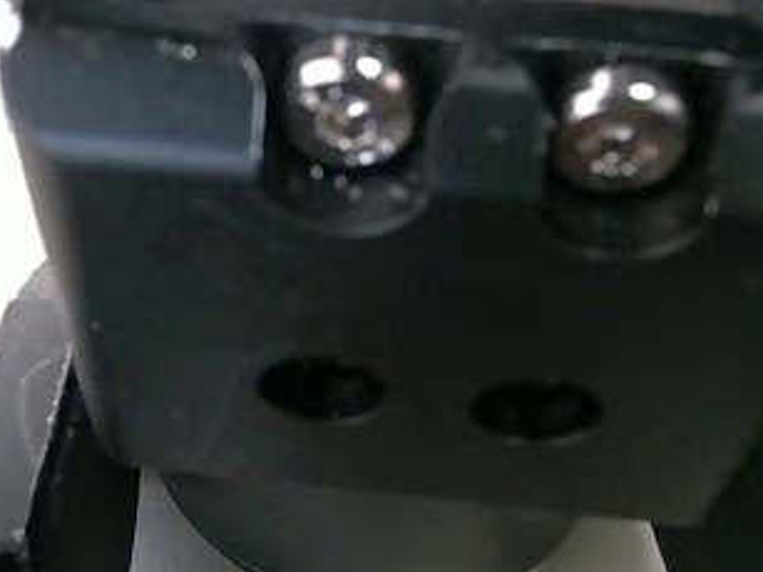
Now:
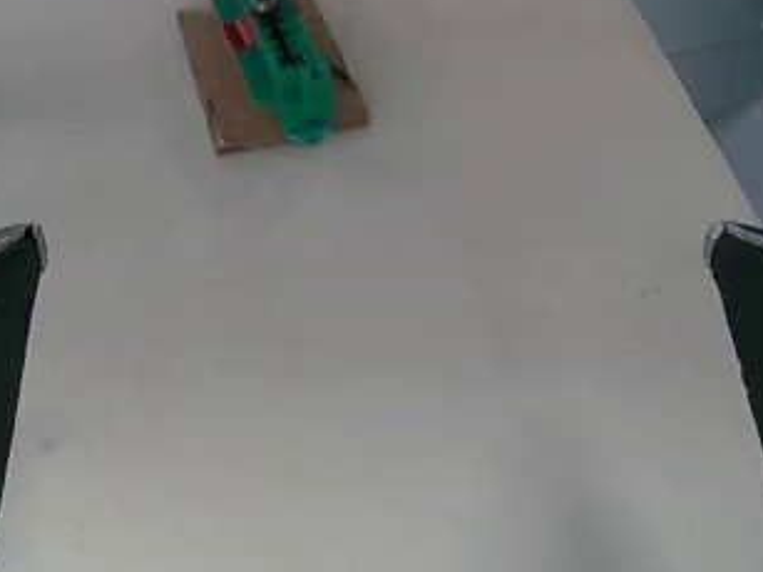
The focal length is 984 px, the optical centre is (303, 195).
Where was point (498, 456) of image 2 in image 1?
out of view
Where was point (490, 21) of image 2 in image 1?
out of view
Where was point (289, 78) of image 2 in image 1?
out of view
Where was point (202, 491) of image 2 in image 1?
out of view
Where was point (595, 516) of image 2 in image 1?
out of view
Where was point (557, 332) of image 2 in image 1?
out of view
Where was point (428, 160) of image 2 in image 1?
out of view
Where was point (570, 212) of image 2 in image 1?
out of view
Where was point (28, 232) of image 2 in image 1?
on the gripper
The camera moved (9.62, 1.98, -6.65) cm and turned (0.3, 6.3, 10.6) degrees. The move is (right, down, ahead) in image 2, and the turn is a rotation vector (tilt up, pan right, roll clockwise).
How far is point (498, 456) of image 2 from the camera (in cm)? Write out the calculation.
Same point in image 1: out of view, so can't triangulate
Depth by eye ~ 13.7 cm
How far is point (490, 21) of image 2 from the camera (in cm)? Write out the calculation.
Same point in image 1: out of view, so can't triangulate
Depth by eye ~ 19.8 cm
